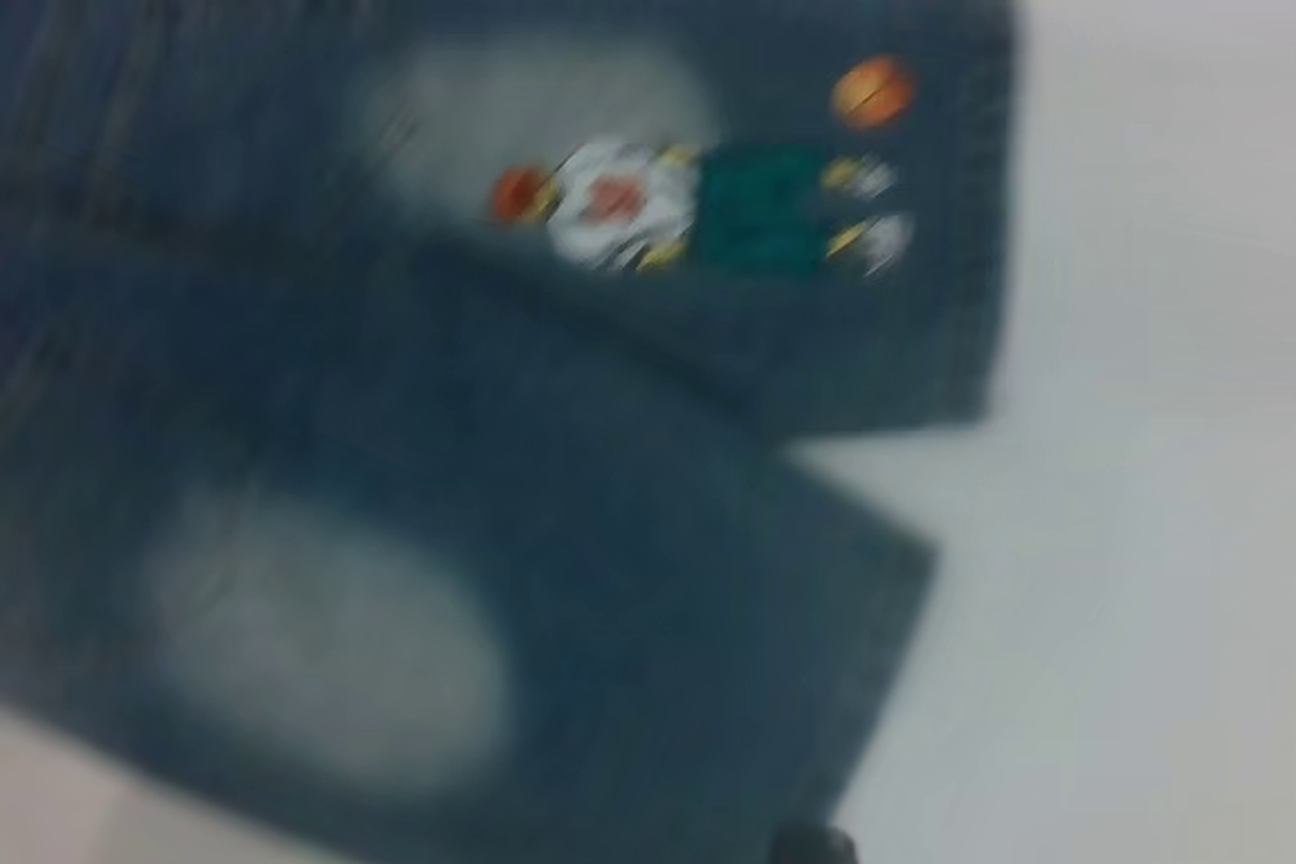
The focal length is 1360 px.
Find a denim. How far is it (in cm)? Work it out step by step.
Pixel: (196, 124)
Edge pixels: (70, 218), (1005, 218)
Size in pixels = 1005 − 70 = 935 px
Actual size ≈ 39.9 cm
Distance = focal length × actual size ÷ size in pixels = 1360 × 39.9 ÷ 935 = 58.0 cm
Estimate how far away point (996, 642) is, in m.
0.49
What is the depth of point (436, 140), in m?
0.59
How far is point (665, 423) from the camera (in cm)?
53.3
